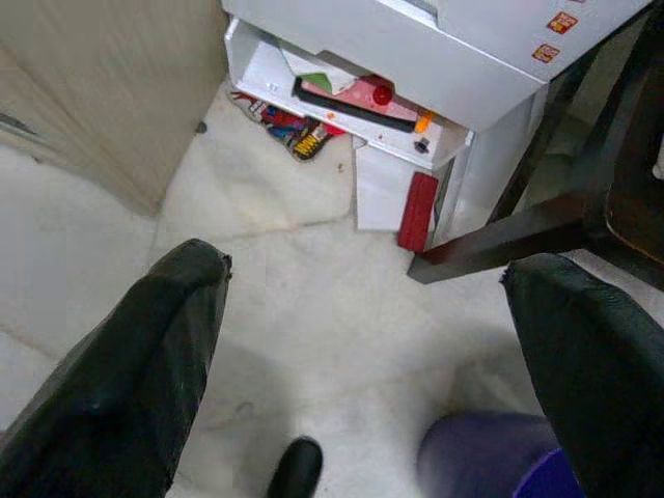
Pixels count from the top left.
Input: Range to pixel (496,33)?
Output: I'd say 42.4 centimetres.
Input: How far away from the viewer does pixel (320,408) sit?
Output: About 67.9 centimetres.
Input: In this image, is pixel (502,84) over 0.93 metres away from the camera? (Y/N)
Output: N
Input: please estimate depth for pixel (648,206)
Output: It's 32.7 centimetres away.
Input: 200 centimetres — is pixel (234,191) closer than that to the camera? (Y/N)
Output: Y
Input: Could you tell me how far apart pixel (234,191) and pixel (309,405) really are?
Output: Somewhere around 37.5 centimetres.
